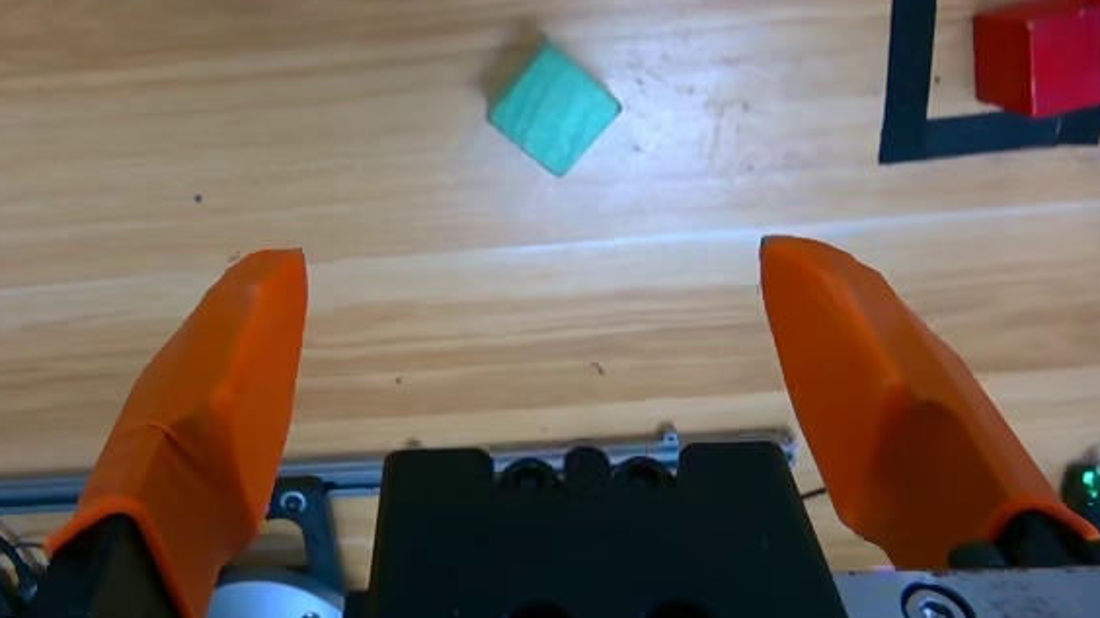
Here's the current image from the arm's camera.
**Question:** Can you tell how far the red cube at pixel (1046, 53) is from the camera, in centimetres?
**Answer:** Roughly 30 centimetres from the viewpoint.

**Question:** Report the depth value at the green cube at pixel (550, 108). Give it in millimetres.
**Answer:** I'd estimate 314 millimetres.

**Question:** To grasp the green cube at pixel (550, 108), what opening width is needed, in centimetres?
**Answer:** Somewhere near 4 centimetres.

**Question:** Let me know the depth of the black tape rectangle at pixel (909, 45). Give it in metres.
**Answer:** Around 0.34 metres.

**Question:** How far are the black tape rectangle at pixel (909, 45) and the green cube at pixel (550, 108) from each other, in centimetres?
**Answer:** Around 17 centimetres, point to point.

